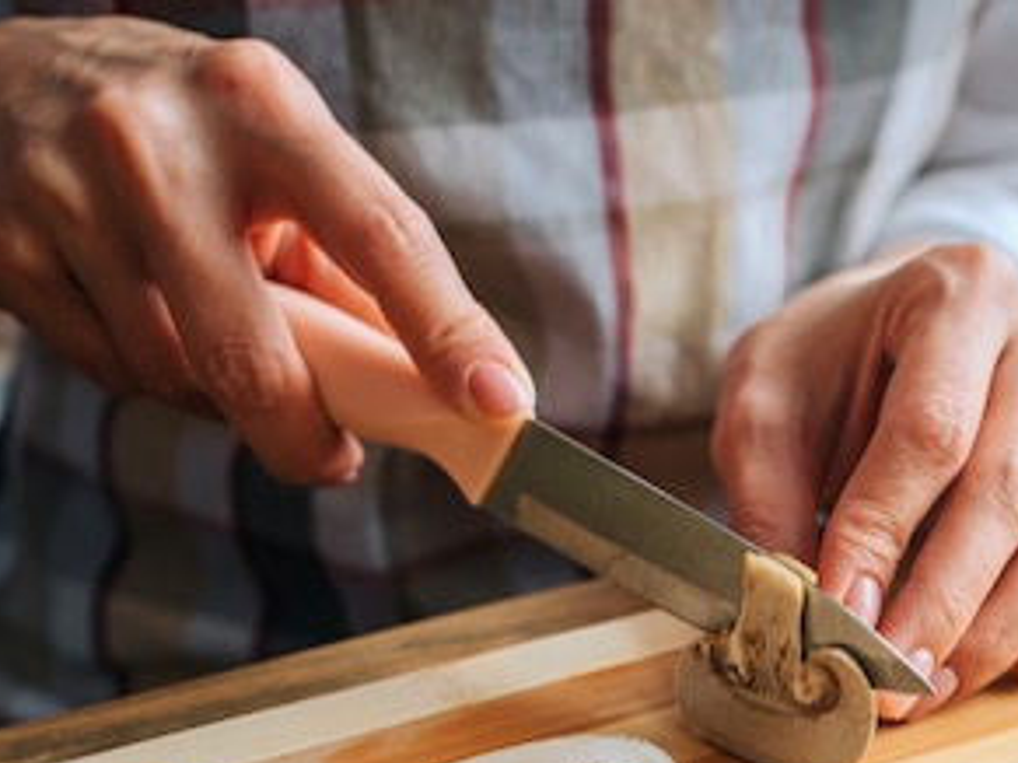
Can I get the width of the knife?
~2.2 centimeters
